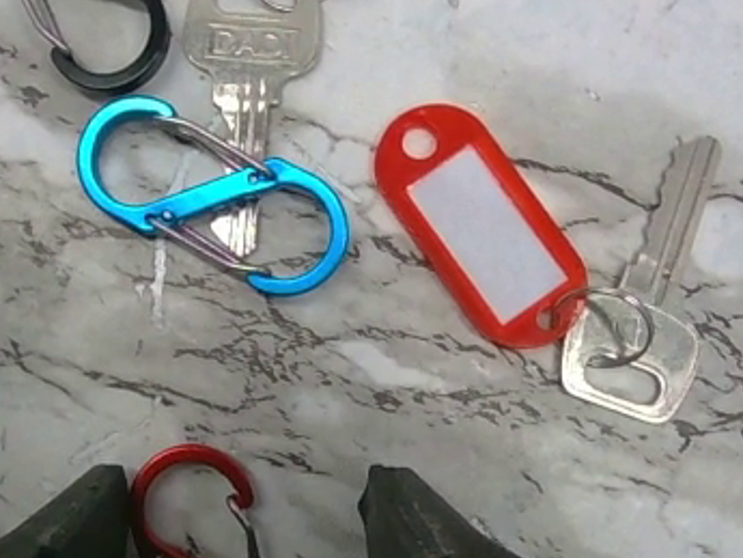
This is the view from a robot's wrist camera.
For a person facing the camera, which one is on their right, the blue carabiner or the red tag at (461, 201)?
the blue carabiner
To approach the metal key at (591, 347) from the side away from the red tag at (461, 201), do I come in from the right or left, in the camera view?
right
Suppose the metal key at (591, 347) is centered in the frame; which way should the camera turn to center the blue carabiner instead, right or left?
left
